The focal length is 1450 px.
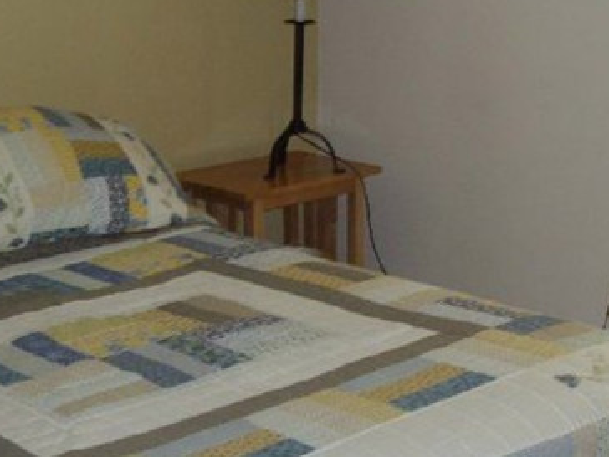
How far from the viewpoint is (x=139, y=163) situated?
10.9 feet

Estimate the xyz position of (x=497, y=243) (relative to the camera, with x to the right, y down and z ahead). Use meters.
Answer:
(0.54, 0.04, 4.06)

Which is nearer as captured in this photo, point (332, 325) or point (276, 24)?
point (332, 325)

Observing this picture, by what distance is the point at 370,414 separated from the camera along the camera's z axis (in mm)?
2249

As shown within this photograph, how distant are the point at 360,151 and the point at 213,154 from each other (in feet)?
1.60

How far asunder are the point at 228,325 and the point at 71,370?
1.10ft

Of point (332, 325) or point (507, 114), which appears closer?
point (332, 325)

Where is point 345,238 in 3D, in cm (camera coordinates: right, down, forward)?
(12, 3, 442)

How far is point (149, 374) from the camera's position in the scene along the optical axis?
2.46 meters

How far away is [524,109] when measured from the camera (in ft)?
12.8

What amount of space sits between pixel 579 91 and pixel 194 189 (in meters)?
1.06

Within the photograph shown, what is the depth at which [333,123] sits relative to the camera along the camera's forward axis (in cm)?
443

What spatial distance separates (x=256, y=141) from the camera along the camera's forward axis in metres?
4.28

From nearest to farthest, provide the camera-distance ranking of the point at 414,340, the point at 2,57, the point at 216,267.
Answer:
the point at 414,340, the point at 216,267, the point at 2,57

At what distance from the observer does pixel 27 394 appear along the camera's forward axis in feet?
7.81

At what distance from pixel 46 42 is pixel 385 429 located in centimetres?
187

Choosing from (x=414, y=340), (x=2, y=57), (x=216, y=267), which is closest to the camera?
(x=414, y=340)

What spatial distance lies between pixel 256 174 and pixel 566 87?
0.86 m

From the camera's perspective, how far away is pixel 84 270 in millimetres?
3058

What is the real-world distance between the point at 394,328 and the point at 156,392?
50 cm

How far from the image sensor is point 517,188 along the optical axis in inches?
156

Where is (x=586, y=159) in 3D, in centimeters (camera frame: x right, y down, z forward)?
(74, -18, 378)

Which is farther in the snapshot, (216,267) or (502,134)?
(502,134)
